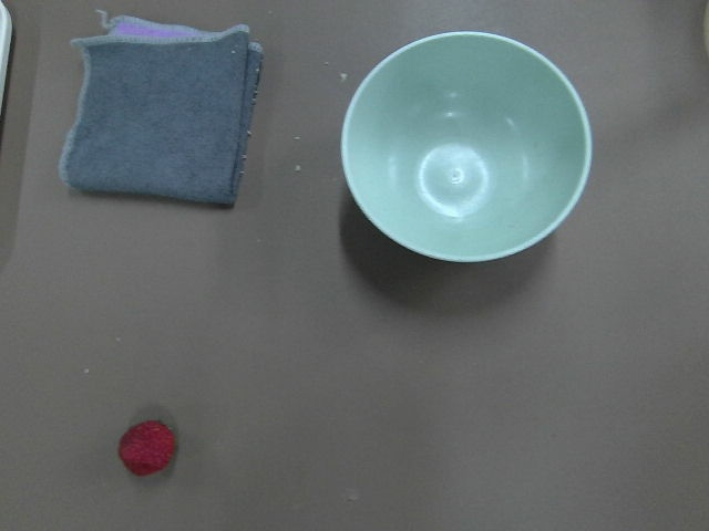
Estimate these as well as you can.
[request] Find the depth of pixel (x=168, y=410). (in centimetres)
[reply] 32.8 cm
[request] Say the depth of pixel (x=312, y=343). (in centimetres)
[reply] 32.7 cm
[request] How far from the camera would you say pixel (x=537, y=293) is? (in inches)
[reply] 12.5 in
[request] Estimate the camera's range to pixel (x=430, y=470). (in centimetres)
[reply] 30.5 cm
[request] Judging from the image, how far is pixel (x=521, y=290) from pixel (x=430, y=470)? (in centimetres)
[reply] 12.3 cm
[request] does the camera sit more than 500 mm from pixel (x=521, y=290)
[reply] No
